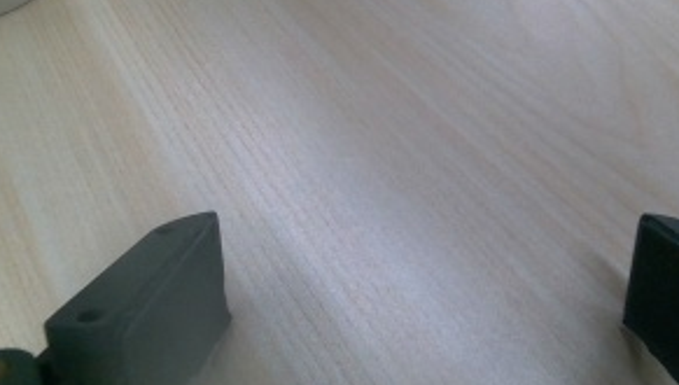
Input: Which is closer to the camera if you compare the surface at (120,22) and the surface at (542,208)? Return JSON.
Output: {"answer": "surface at (542,208)"}
Input: how far is it the surface at (656,40) to the surface at (253,253)
(in cm) Return JSON.
Output: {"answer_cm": 12}
Input: Say the depth of the surface at (369,124). (in cm) Return JSON.
Output: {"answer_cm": 13}
Input: Find the depth of the surface at (645,201). (in cm) Return JSON.
Output: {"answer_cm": 11}
Input: Say which is nearer to the lens: the surface at (656,40) or the surface at (204,220). Return JSON.
Output: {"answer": "surface at (204,220)"}
